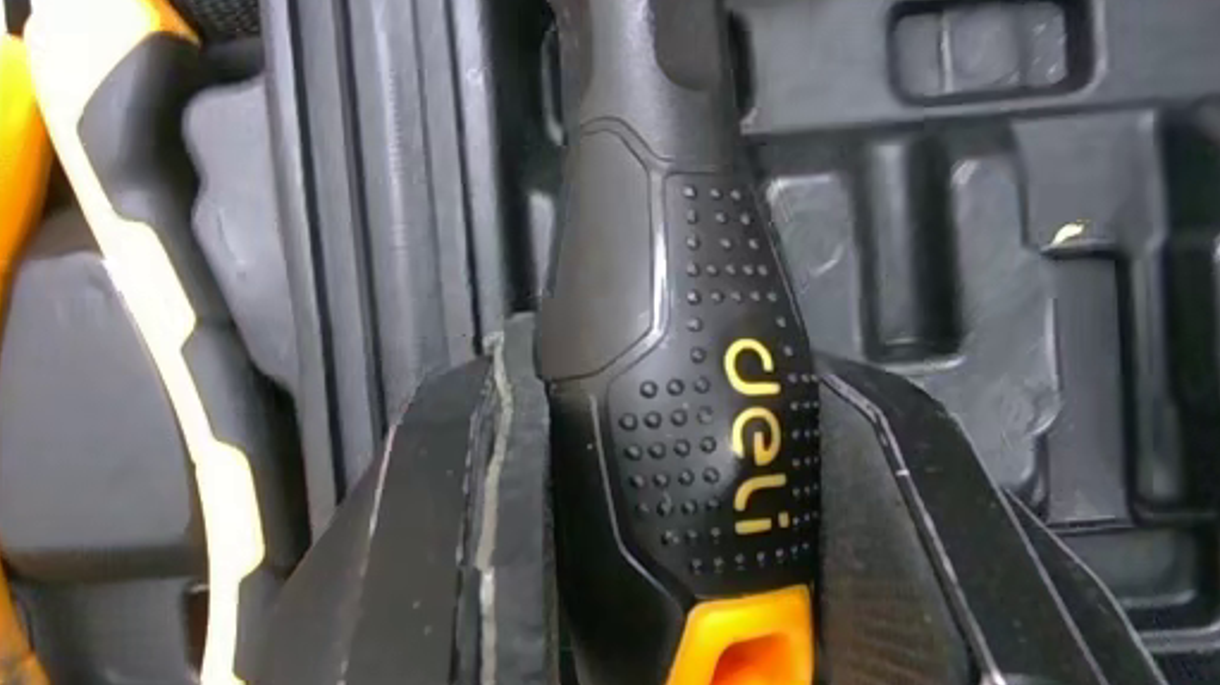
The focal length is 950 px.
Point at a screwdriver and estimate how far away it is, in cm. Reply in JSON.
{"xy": [674, 347], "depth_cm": 8.1}
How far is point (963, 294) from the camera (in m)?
0.111
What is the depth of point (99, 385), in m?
0.115
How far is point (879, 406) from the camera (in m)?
0.077
